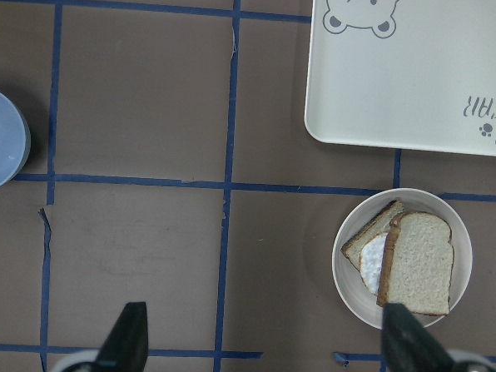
For alignment with the plate near 347,264, what lateral step should the arm take?
Answer:
right by 5.9 inches
If the end effector travels 30 inches straight along where it's pointed, does it stop short of the plate near 347,264? True or false?
Answer:
false
